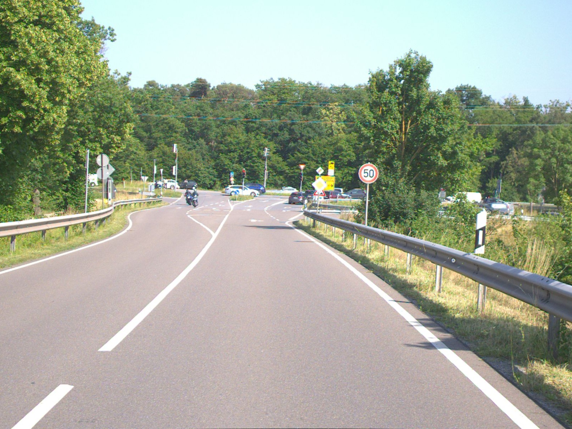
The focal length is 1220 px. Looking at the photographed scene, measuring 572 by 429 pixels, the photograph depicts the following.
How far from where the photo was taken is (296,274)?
74.5ft

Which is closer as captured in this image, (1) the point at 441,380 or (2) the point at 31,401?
(2) the point at 31,401

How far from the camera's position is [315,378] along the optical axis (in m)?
10.1

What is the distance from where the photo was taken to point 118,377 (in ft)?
33.1

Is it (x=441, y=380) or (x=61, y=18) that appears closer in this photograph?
(x=441, y=380)

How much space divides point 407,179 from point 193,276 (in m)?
28.0

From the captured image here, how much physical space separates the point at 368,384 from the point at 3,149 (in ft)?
89.1

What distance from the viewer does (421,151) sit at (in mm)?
49075

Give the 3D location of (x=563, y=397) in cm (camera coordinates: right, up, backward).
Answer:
(209, -137, -923)

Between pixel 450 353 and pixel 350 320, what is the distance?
2.99 meters

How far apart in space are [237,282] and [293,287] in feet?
5.29

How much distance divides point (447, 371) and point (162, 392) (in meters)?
2.60

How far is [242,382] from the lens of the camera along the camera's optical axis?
9.85 meters

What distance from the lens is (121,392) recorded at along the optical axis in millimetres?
9228

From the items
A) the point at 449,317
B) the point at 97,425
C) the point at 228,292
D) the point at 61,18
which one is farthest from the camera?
the point at 61,18

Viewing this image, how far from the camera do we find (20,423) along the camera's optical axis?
26.0 feet

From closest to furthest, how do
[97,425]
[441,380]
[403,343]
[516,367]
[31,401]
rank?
[97,425], [31,401], [441,380], [516,367], [403,343]

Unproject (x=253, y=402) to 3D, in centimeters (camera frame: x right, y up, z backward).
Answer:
(-23, -135, -885)

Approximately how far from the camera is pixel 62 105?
3670cm

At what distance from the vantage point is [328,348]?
12041 millimetres

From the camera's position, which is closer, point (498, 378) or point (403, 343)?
point (498, 378)

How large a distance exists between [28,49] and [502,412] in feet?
99.2

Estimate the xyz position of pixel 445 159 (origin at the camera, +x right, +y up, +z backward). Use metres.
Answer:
(6.25, 2.14, -47.86)
